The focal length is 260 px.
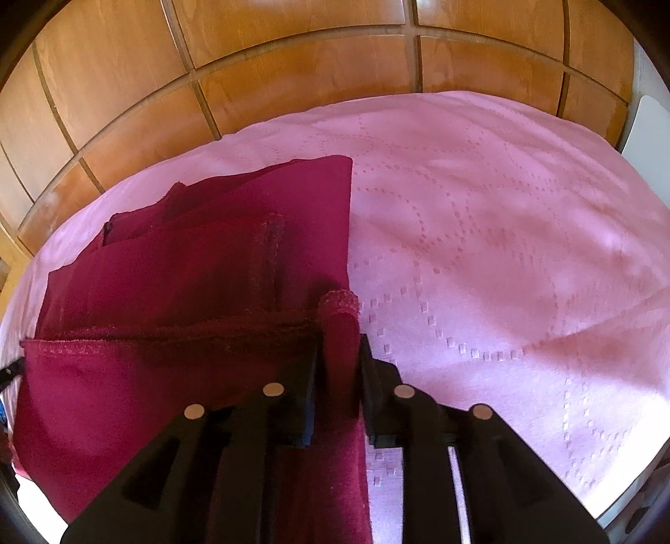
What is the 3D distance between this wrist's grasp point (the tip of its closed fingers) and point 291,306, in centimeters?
3.1

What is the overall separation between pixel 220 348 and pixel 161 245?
10.3 cm

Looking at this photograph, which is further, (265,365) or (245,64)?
(245,64)

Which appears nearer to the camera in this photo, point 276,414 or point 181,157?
point 276,414

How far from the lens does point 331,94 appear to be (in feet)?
1.211

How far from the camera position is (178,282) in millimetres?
145

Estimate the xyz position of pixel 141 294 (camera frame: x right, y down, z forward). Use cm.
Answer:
(-13.9, 1.4, 14.8)

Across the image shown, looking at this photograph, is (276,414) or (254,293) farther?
(254,293)

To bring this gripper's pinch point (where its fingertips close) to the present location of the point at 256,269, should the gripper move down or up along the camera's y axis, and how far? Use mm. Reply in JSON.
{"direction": "up", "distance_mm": 40}

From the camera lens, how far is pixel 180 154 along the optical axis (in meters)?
0.424

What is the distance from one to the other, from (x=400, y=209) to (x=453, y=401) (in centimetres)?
13.3

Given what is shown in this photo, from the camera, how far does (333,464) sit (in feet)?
0.275

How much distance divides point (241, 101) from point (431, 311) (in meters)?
0.456

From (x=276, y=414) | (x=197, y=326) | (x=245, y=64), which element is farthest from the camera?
(x=245, y=64)

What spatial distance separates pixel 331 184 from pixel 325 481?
16.9 centimetres

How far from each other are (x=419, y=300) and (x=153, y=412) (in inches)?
6.59

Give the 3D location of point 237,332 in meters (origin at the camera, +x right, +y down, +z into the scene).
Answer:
(-0.048, 0.029, 0.121)

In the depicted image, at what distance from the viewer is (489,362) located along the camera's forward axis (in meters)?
0.104

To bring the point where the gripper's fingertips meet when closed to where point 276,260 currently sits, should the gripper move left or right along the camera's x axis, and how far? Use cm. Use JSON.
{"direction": "left", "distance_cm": 3.4}

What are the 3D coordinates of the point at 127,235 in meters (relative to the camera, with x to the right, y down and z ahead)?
(-0.227, -0.044, 0.213)

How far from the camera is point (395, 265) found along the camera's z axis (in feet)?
0.477

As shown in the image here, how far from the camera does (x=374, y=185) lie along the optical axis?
20.1 centimetres

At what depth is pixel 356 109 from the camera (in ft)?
1.016

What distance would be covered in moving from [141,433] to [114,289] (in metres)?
0.118

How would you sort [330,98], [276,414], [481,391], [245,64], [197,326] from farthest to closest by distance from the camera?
[330,98], [245,64], [197,326], [481,391], [276,414]

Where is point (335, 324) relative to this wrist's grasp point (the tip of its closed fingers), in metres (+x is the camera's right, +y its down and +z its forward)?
(0.000, -0.016, -0.024)

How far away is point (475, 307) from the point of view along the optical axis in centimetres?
12.3
